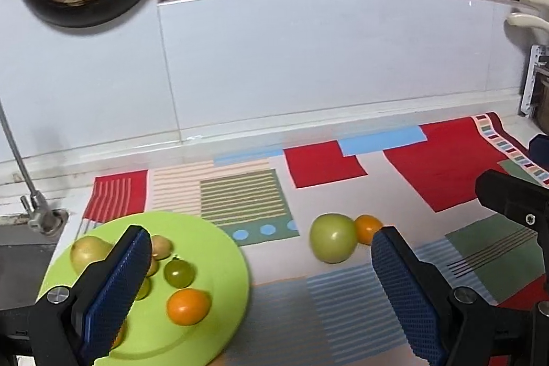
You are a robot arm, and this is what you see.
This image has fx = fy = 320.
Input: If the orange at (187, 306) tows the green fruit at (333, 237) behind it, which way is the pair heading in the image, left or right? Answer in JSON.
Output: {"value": "left"}
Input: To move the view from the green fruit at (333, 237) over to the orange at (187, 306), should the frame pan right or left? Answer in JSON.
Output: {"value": "left"}
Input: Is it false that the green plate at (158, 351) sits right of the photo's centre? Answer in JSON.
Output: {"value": "yes"}
